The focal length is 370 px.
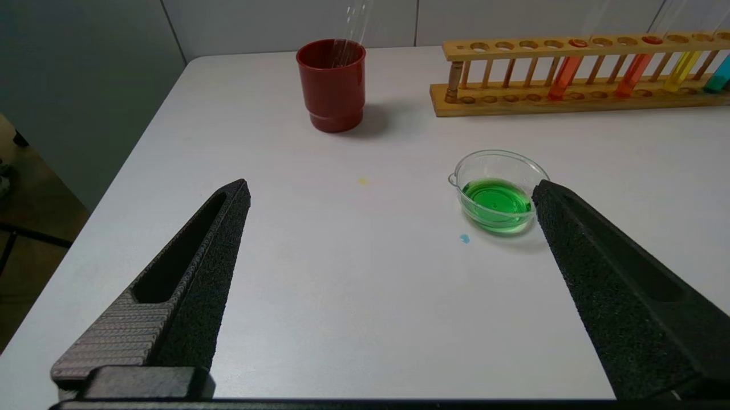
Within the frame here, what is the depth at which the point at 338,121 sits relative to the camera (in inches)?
18.19

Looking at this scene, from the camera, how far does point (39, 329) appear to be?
12.02 inches

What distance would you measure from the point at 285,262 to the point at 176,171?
19.5cm

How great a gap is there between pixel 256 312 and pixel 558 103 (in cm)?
45.0

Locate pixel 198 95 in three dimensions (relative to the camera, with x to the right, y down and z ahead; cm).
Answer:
(-24.0, -15.6, 53.8)

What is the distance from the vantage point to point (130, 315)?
0.07m

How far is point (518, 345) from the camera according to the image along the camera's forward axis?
0.28m

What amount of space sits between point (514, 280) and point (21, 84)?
35.84 inches

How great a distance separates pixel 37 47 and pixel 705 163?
3.295 ft

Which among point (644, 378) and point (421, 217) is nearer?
point (644, 378)

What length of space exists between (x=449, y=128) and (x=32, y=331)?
467 mm

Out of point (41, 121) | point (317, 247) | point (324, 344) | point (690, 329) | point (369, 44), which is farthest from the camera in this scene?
point (41, 121)

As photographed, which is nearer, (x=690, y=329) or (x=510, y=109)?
(x=690, y=329)

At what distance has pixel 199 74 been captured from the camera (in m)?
0.58

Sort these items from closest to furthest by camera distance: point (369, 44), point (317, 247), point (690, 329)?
point (690, 329)
point (317, 247)
point (369, 44)

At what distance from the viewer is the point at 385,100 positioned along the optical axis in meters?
0.52

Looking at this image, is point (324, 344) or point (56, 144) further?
point (56, 144)

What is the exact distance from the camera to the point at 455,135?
0.46 meters

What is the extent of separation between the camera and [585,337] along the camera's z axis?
28.2 centimetres

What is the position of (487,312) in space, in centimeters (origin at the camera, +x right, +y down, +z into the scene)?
(10.3, 9.0, 30.1)

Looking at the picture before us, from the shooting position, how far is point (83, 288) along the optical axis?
32.9 centimetres

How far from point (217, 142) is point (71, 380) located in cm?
43.6

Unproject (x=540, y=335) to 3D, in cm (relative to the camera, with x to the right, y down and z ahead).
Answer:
(14.0, 10.4, 28.6)
